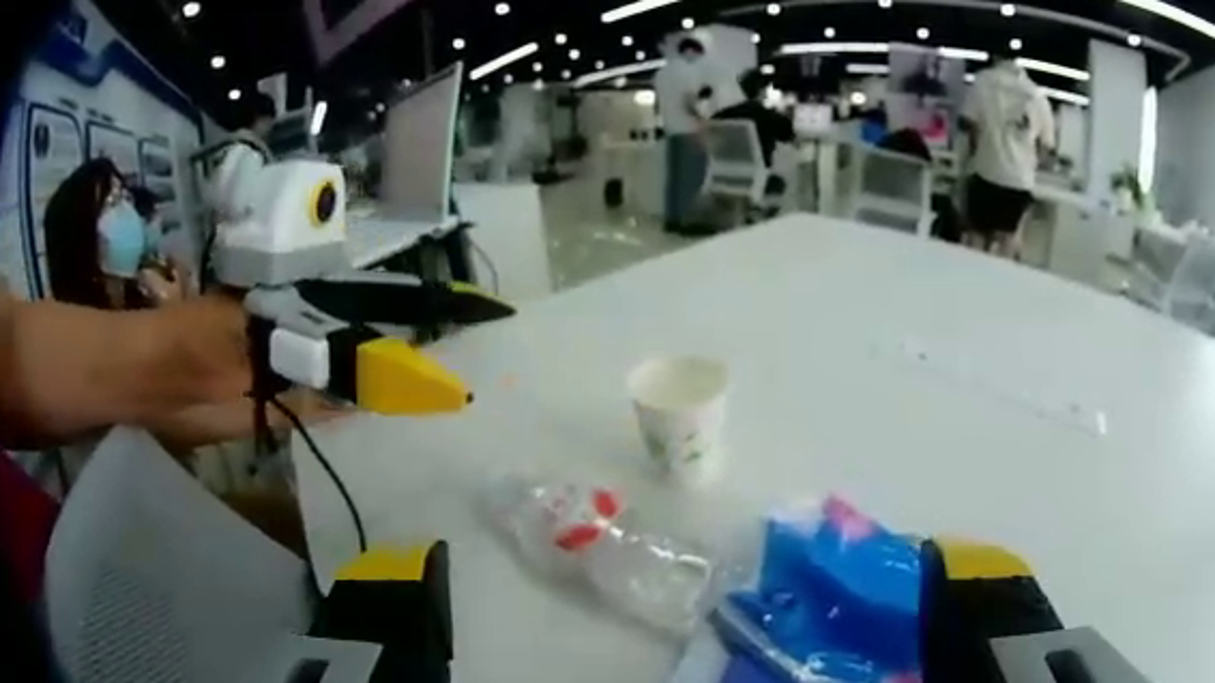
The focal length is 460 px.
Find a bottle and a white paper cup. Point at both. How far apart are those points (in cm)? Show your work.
Bottle: pixel (567, 529), depth ≈ 23.6 cm
White paper cup: pixel (677, 389), depth ≈ 33.0 cm
Gap across the image ≈ 9.4 cm
Depth gap = 33.0 - 23.6 = 9.4 cm
Total distance = √(gap across the image² + depth gap²) = √(9.4² + 9.4²) = 13.3 cm
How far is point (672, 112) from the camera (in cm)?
347.2
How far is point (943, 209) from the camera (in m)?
2.165
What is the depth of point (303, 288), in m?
0.184
